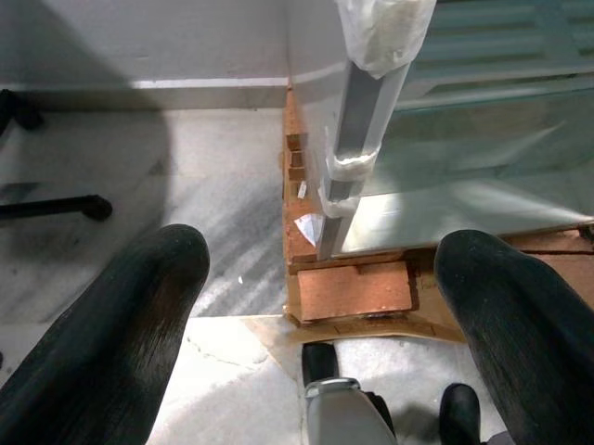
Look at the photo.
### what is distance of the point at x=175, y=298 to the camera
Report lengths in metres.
0.082 metres

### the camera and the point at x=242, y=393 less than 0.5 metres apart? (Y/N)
N

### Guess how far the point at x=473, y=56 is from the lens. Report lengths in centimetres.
33.1 centimetres

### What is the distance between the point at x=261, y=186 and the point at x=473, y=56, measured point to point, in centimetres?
56.5 centimetres

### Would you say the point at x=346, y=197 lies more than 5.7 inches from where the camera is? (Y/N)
Y

